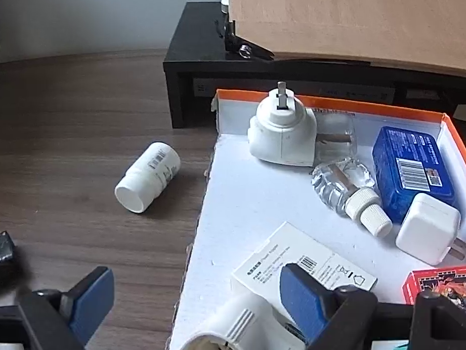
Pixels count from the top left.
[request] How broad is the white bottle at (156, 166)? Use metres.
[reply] Approximately 0.031 metres.
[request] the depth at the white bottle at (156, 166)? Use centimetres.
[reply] It's about 29.9 centimetres away.
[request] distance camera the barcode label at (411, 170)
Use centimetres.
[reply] Looks like 26.7 centimetres.
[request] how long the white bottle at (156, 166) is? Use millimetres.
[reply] 63 millimetres.
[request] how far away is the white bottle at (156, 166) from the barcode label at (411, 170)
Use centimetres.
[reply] I'd say 20.6 centimetres.
